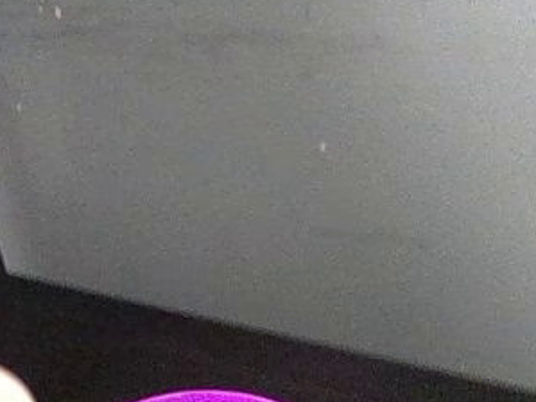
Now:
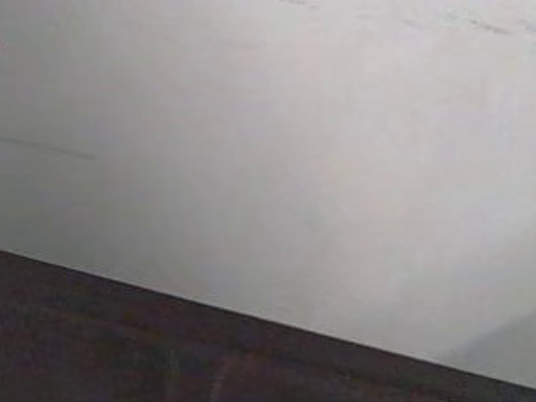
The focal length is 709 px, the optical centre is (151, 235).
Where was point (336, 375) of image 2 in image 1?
out of view
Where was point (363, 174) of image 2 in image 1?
out of view
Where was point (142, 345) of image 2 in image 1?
out of view
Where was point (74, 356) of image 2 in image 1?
out of view
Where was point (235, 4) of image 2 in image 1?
out of view
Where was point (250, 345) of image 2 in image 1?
out of view
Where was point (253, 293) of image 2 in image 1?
out of view
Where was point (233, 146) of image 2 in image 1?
out of view
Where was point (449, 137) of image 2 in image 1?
out of view
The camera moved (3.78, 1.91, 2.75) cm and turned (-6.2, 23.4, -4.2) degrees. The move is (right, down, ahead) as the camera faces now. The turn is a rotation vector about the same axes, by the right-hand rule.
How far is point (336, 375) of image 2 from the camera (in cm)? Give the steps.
Same point in image 1: out of view, so can't triangulate
Estimated depth ≈ 34.2 cm
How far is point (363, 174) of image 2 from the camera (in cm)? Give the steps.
Same point in image 1: out of view, so can't triangulate
Estimated depth ≈ 64.4 cm
